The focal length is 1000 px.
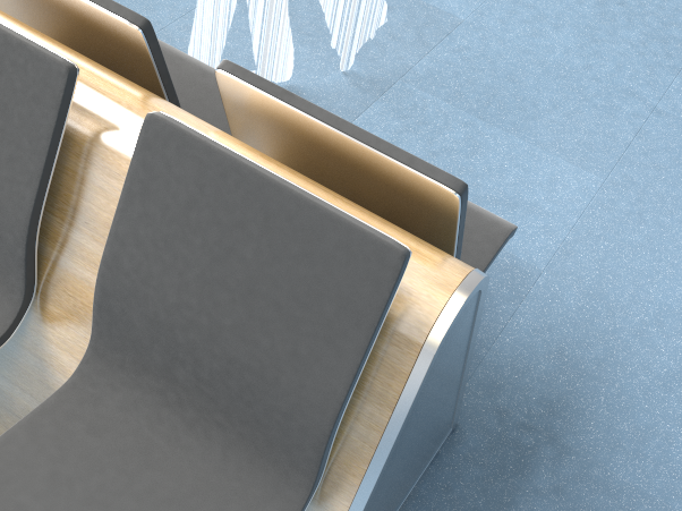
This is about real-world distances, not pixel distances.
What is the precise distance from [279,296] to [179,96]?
100 centimetres

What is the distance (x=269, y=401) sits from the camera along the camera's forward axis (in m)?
1.65

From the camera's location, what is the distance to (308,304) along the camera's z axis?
1.56 metres

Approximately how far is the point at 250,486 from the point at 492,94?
76.9 inches

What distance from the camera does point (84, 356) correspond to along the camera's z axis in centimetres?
184

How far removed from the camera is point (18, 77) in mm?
1694

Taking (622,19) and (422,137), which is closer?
(422,137)

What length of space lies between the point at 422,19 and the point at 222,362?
2.22 m

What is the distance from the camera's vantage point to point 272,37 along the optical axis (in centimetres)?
302

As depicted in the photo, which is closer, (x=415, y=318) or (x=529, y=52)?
(x=415, y=318)

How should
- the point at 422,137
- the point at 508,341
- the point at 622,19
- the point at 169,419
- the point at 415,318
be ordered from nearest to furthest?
the point at 415,318 < the point at 169,419 < the point at 508,341 < the point at 422,137 < the point at 622,19

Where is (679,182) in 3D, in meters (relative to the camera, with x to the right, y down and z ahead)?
(1.05, -0.23, 3.15)

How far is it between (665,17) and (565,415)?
204cm

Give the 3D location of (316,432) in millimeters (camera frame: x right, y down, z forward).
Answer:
(-39, 281, 1624)

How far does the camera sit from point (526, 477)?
2.31 m

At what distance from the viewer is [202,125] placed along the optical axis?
177cm

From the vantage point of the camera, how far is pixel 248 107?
1.77m

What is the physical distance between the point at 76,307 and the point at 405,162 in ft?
2.28

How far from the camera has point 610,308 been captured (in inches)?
107

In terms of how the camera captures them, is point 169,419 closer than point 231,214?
No

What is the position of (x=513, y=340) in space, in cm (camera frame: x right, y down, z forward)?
(44, 21, 259)

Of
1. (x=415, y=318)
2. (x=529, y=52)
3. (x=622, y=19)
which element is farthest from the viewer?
(x=622, y=19)

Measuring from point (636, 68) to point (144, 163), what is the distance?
2.44 meters
